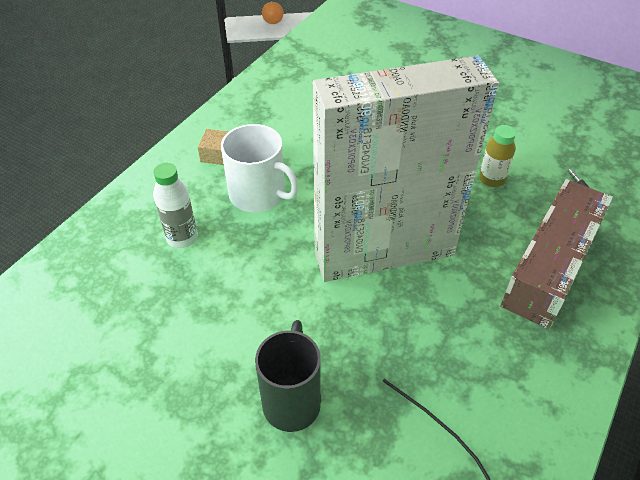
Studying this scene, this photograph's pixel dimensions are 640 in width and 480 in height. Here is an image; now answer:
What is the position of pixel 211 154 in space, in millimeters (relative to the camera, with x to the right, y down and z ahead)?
(-174, -137, 995)

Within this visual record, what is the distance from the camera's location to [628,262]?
2.877 feet

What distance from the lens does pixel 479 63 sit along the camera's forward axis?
2.242 ft

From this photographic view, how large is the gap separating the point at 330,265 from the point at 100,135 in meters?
1.663

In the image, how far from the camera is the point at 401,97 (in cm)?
64.5

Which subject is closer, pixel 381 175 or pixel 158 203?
pixel 381 175

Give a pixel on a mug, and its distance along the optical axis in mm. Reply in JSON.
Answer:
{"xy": [256, 178], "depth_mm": 888}

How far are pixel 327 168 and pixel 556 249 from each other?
0.331 meters

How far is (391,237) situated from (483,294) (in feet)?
0.495

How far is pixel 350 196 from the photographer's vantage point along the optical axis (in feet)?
2.421

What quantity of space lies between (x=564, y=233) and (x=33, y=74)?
2.298 m

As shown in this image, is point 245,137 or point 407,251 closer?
point 407,251

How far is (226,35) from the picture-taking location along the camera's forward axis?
2.169 m

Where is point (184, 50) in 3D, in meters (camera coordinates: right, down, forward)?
(-0.563, -0.787, 2.581)

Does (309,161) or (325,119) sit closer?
(325,119)

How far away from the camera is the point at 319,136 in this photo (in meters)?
0.687

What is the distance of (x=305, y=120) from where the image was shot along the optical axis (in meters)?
1.083

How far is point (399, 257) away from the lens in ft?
2.803
